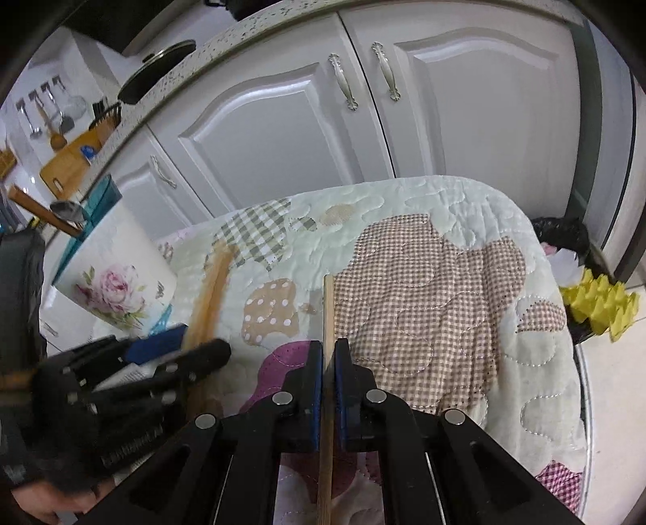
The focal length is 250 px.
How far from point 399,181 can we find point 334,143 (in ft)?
0.864

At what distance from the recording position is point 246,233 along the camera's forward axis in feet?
0.753

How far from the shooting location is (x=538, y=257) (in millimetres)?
103

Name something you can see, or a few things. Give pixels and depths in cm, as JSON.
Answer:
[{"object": "single wooden chopstick", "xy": [328, 307], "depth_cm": 13.2}]

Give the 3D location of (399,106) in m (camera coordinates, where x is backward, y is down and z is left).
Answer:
(-0.316, -0.296, -0.121)

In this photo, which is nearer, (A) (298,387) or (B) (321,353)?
(A) (298,387)

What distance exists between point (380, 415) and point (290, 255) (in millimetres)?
136

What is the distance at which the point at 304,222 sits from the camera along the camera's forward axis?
20.0 cm

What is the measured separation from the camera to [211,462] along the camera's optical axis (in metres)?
0.052

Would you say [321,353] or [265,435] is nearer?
[265,435]

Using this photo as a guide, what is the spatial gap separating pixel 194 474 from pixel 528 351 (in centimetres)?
13.1

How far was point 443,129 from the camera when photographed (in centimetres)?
33.2

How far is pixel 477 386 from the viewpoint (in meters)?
0.086

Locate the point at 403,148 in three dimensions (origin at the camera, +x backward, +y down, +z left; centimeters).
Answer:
(-38.1, -24.7, -14.0)

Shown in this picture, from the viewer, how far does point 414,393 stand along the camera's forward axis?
0.314 ft

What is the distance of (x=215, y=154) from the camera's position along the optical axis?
42.5 cm

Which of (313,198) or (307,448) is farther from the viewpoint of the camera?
(313,198)

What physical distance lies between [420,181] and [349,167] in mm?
284
